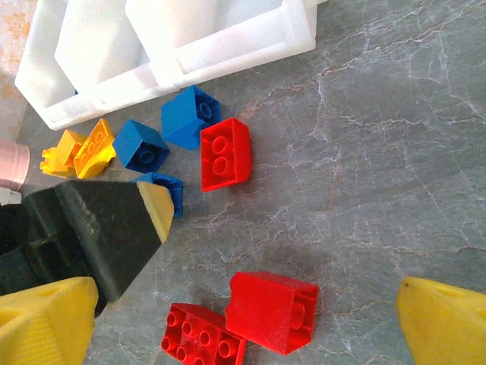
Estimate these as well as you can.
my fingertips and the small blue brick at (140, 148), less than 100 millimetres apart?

Nope

